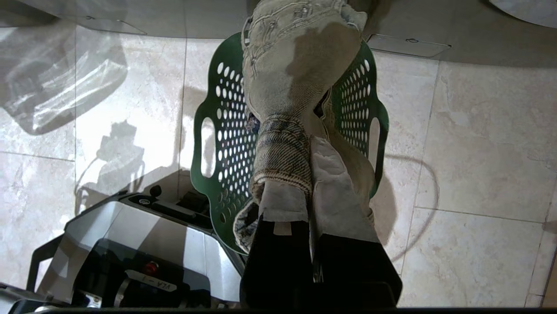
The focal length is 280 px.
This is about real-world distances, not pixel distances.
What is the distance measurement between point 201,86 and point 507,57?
0.729 m

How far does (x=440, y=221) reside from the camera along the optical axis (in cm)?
75.2

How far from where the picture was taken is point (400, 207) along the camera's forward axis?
2.487 feet

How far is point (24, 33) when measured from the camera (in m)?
0.820

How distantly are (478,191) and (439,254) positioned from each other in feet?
0.653

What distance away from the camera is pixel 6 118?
86.1 cm

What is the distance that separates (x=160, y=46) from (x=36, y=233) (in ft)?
2.429

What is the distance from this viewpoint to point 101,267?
598mm

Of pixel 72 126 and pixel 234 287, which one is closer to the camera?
pixel 234 287

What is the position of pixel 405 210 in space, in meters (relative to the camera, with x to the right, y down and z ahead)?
(0.340, 0.145, 0.758)

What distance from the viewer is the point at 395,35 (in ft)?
1.801

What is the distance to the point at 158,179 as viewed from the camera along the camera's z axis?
0.836m

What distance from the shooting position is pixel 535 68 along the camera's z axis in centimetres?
65.0

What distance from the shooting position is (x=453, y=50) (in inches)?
23.02

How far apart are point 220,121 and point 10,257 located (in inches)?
38.71

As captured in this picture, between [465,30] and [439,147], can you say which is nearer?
[465,30]

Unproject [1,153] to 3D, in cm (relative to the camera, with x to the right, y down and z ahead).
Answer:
(-88.6, -1.0, 87.8)

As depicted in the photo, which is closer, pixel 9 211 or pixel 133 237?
pixel 133 237

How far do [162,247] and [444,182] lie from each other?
2.312ft

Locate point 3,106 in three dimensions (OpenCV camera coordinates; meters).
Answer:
(-0.859, -0.157, 0.858)

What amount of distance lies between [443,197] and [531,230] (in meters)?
0.242
